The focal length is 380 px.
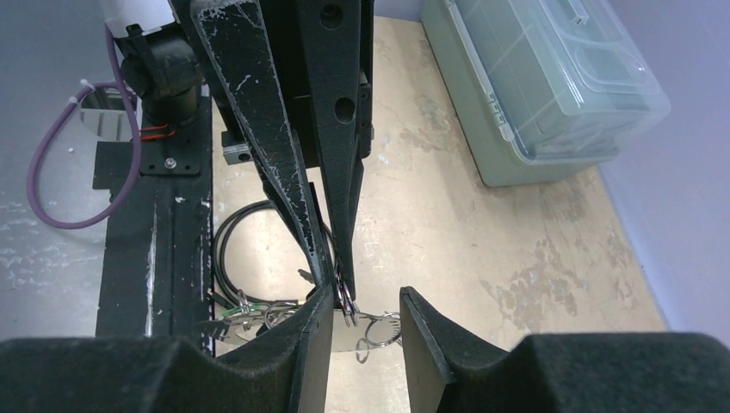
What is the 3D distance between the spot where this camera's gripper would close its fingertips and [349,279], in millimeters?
13

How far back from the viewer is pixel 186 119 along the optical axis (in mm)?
486

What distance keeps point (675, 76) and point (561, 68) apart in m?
0.34

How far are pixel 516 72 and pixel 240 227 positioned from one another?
432mm

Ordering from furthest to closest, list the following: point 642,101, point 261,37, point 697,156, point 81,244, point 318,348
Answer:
point 697,156 > point 642,101 > point 81,244 > point 261,37 > point 318,348

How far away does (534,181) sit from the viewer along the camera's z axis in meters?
0.64

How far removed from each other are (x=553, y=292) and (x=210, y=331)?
0.50 m

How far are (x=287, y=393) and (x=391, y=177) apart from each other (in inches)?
20.46

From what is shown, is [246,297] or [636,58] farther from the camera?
[636,58]

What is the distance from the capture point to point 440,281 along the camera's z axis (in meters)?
0.53

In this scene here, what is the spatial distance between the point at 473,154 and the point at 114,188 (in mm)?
523

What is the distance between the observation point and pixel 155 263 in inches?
16.54

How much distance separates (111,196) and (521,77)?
0.55 metres

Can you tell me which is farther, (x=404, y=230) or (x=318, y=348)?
(x=404, y=230)

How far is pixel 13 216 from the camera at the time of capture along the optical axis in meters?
0.40

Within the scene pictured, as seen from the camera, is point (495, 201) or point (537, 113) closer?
point (537, 113)

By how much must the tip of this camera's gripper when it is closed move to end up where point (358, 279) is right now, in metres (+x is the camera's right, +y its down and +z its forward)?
(-0.016, 0.063, 0.346)

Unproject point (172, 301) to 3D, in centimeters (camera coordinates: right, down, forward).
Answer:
(-22.2, 10.0, 41.3)

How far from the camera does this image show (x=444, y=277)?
0.53 metres

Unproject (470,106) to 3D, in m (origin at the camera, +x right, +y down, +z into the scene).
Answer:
(0.163, -0.175, 0.619)

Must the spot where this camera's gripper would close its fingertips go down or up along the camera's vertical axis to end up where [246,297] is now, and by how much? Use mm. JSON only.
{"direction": "down", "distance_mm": 75}

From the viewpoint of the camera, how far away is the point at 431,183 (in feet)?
1.95

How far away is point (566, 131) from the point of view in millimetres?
486

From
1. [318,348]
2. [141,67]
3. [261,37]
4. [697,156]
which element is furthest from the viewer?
[697,156]

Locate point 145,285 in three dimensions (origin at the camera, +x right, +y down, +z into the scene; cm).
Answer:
(-24.9, 8.1, 40.8)

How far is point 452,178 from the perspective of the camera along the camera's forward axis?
61.3cm

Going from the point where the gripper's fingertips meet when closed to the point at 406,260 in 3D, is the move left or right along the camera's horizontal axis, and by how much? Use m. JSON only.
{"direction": "right", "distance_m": 0.051}
